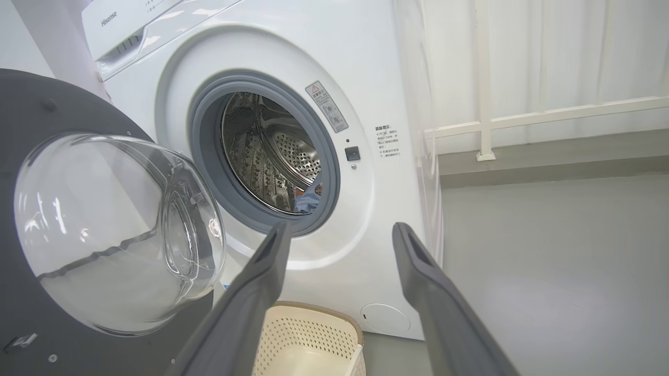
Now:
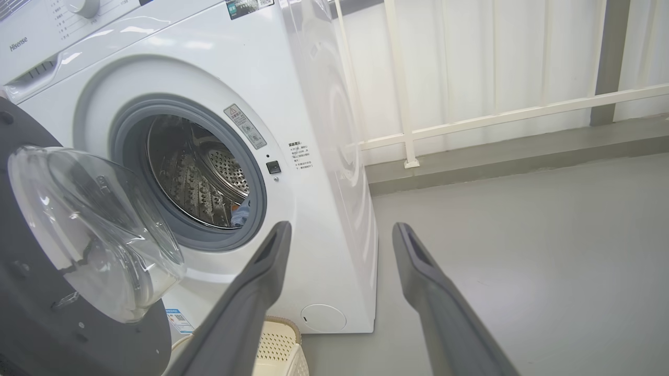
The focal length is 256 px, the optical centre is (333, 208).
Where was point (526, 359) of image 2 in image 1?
out of view
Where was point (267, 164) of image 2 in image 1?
[346, 149]
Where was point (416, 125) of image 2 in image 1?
[495, 113]
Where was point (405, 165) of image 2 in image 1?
[478, 157]
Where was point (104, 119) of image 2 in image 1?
[184, 96]
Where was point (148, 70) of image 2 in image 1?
[231, 43]
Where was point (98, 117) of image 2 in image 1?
[179, 94]
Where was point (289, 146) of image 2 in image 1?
[376, 130]
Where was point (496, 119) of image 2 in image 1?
[597, 109]
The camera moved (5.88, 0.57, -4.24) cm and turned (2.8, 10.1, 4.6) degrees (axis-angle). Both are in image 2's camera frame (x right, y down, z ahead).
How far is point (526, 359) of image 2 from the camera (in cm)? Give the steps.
Same point in image 1: out of view, so can't triangulate
Depth ≈ 49.7 cm
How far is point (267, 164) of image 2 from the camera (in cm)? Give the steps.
Same point in image 1: (346, 149)
Lens distortion: small
With the camera's turn undone = (346, 149) rotated by (-2.8, -10.1, -4.6) degrees = (297, 163)
Parallax in x = 297 - 267 = 30 px
Pixels from centre = 297 - 333 = -36 px
Depth = (focal length * move right - pixels from centre * move ahead) / parallax = (256 * 5.88 - (-36) * (-4.24)) / 30 = (1505.28 - 152.64) / 30 = 1352.64 / 30 = 45.1 cm
